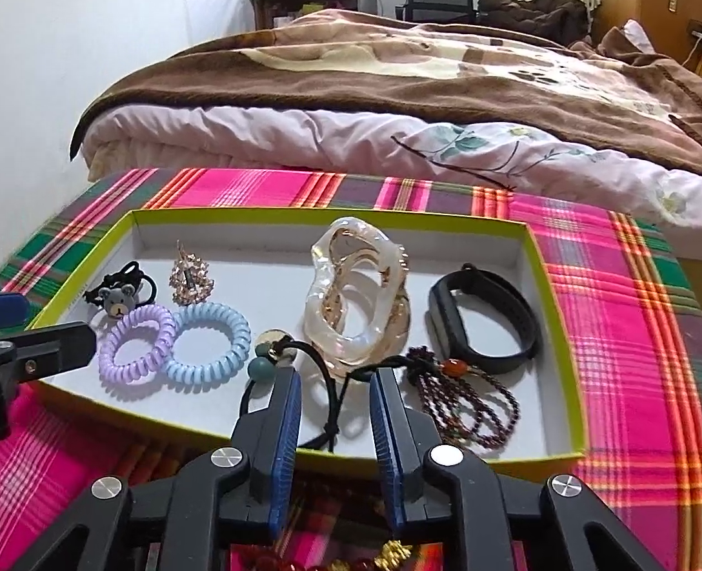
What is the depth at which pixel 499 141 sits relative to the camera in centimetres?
53.6

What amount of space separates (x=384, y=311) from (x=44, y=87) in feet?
5.06

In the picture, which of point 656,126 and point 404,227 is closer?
point 404,227

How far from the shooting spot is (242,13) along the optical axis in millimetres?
1995

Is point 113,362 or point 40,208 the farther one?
point 40,208

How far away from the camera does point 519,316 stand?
20.3 cm

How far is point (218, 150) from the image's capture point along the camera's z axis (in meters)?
0.64

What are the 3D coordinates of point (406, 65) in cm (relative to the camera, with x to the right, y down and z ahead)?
(14.1, -53.9, 86.5)

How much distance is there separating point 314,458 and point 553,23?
2495 mm

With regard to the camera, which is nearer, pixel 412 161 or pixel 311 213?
pixel 311 213

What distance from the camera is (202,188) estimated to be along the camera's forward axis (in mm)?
347

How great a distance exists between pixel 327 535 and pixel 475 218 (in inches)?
7.53

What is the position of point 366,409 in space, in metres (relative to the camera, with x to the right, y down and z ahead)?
(0.008, 0.057, 0.178)

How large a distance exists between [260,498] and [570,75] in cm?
130.6

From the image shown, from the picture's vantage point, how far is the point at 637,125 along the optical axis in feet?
2.18

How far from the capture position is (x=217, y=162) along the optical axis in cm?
65.6

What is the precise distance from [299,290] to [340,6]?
2519 mm

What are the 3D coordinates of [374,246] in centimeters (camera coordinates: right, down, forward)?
(1.3, -2.1, 21.1)

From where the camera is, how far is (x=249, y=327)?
21.7 centimetres

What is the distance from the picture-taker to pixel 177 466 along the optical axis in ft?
0.51

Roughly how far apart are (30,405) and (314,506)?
0.589 ft

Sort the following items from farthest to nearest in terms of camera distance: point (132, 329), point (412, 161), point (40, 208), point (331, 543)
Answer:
point (40, 208), point (412, 161), point (132, 329), point (331, 543)

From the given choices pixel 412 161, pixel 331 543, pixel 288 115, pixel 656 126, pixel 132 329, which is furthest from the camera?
pixel 656 126
